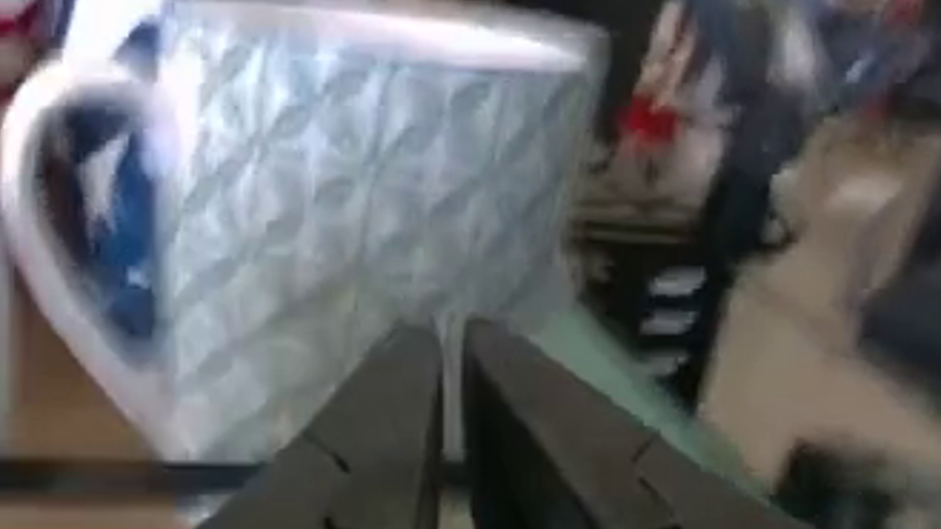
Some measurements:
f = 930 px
> Distance of the teal-patterned mug from the gripper fingertips in millimetres?
49
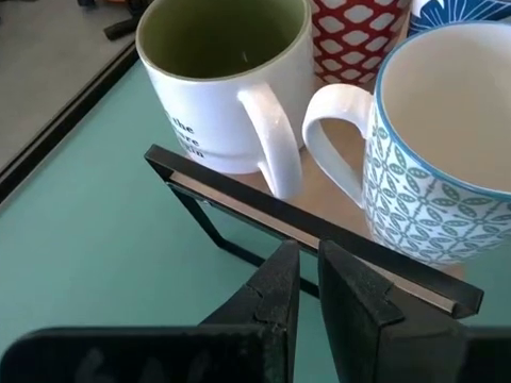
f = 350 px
> Distance of the blue-patterned mug at (482, 121) from the gripper fingertips in millimetres?
110
